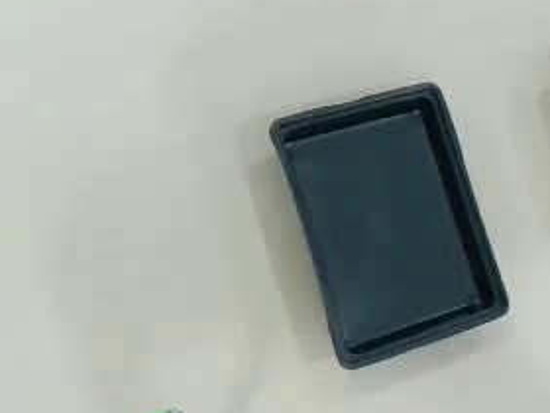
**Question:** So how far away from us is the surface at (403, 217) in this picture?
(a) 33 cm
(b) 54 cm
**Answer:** (b) 54 cm

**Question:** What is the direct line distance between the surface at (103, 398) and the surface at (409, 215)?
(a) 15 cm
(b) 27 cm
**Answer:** (b) 27 cm

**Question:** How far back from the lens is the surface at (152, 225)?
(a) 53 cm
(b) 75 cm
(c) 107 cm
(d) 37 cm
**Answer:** (a) 53 cm

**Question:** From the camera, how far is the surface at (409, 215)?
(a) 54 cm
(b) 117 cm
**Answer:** (a) 54 cm

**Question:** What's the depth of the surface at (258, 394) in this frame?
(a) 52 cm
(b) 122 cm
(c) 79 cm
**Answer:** (a) 52 cm

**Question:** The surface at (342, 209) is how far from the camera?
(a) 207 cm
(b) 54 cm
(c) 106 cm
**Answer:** (b) 54 cm

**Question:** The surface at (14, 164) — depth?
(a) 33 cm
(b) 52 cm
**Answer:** (b) 52 cm

